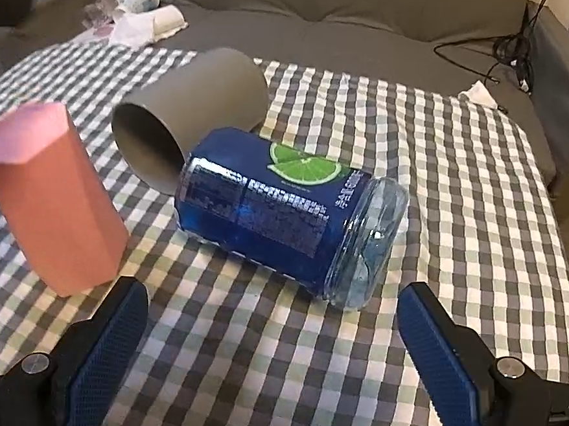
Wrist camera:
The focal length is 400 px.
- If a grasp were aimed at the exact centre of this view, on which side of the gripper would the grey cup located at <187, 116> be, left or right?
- left
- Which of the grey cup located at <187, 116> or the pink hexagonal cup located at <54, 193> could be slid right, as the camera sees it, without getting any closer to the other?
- the grey cup
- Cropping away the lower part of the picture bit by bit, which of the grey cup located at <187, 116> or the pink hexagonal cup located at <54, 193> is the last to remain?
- the grey cup
